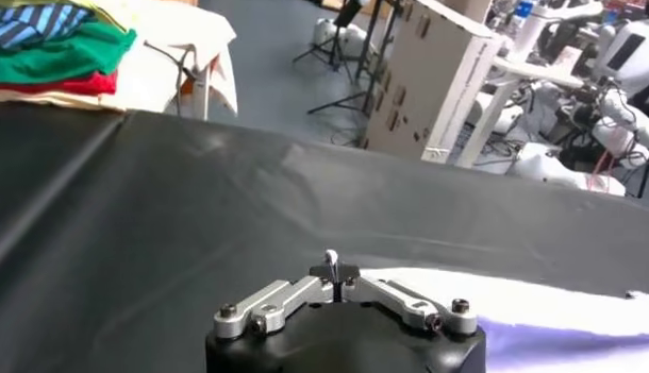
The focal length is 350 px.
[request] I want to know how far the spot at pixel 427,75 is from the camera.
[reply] Depth: 1364 mm.
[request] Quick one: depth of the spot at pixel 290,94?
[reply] Roughly 2542 mm from the viewpoint.
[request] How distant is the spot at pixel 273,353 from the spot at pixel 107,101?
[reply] About 429 mm.
